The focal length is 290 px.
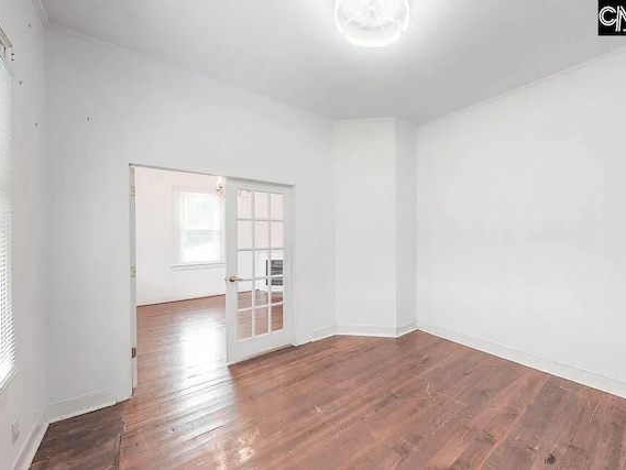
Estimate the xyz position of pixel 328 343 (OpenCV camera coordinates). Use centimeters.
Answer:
(19, 137, 368)

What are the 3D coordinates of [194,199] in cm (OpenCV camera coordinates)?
(-260, -77, 642)

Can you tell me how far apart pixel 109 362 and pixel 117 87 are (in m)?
2.28

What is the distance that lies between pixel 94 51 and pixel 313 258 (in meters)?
2.89

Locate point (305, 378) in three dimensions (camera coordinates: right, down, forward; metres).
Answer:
(-0.07, 1.38, 2.82)

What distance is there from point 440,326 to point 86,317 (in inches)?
153

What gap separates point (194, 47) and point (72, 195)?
1.55m

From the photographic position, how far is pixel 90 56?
2.35 metres

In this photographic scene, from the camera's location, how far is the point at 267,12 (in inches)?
82.1

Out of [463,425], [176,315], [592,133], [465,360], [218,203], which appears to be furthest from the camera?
[218,203]

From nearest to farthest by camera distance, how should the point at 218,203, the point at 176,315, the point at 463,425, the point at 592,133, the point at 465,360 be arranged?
the point at 463,425 < the point at 592,133 < the point at 465,360 < the point at 176,315 < the point at 218,203

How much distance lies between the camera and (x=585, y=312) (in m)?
2.69

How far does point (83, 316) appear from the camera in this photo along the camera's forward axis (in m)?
2.30

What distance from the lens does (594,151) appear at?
2.63m

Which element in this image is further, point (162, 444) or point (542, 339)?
point (542, 339)

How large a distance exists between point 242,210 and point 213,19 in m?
1.73

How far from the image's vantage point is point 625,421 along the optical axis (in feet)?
7.06

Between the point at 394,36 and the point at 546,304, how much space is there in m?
2.90

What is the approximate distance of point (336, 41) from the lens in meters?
2.39

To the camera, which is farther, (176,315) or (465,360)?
(176,315)

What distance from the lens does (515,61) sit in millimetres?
2665

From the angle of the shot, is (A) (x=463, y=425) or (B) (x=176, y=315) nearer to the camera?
(A) (x=463, y=425)

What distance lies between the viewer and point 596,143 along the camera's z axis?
8.59 feet
